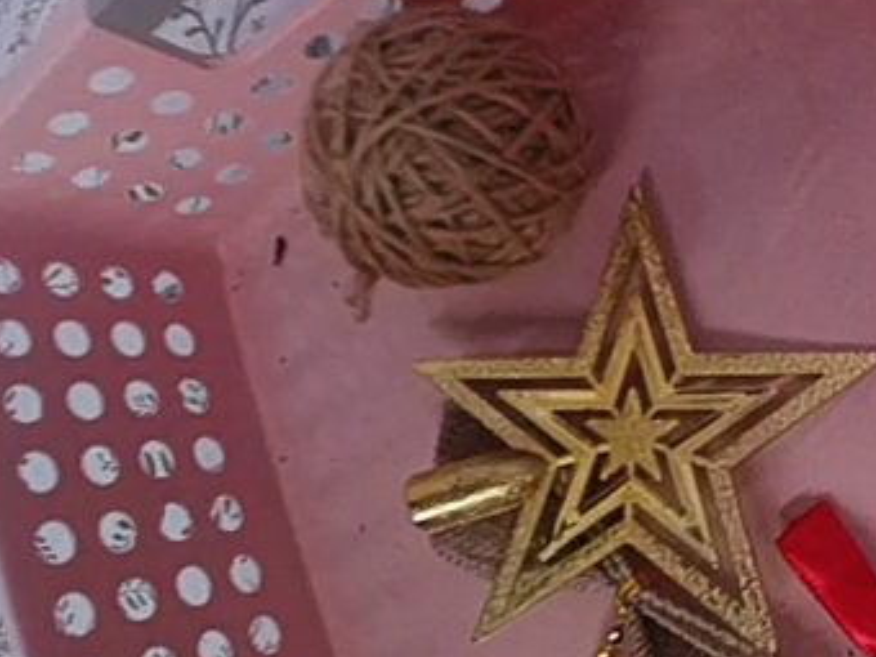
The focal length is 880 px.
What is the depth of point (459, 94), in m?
0.132
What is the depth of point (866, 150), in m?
0.150
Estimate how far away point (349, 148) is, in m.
0.136
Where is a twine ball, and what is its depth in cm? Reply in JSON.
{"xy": [444, 130], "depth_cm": 13.2}
